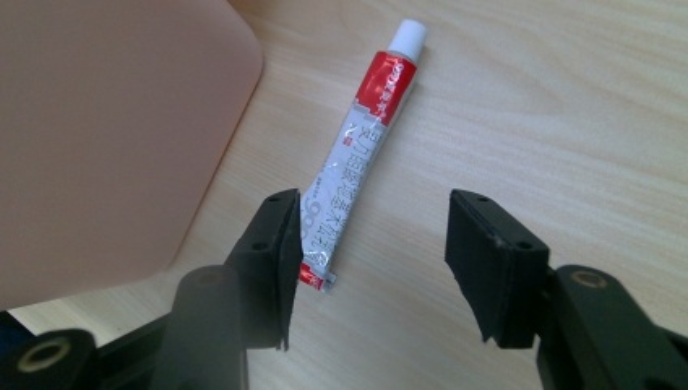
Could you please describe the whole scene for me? A black two-fingered gripper is open above a light wood-grain surface. A slim tube in red and silvery white with a white cap lies on the surface, near the left finger. A smooth, pinkish-beige object with a rounded corner fills the upper left.
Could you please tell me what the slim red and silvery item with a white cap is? A squeeze tube with printed text
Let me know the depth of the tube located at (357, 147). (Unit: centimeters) 15.5 cm.
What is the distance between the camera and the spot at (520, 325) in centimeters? 7.3 cm.
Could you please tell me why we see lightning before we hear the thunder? Light travels much faster than sound, so the flash reaches us first.
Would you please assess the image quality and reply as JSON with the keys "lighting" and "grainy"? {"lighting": "dim", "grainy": true}
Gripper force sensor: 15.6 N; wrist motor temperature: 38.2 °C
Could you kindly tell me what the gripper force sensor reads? 15.6 N
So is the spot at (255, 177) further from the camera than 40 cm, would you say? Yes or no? No.
